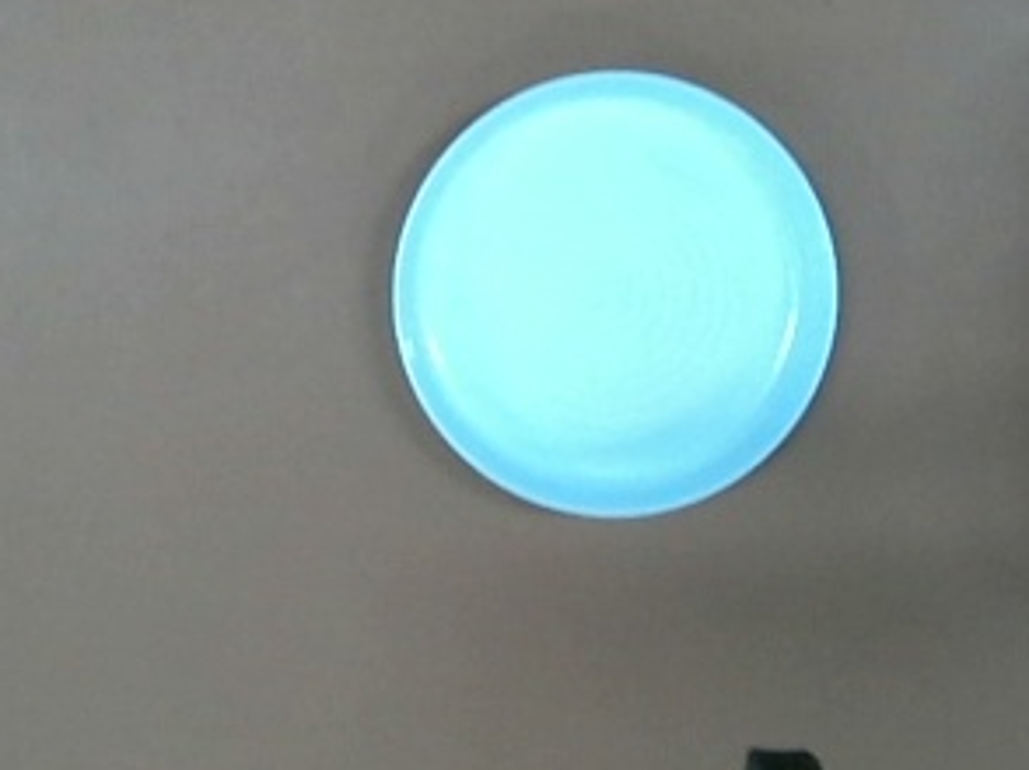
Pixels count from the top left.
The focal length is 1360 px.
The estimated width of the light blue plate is 7.3 in.
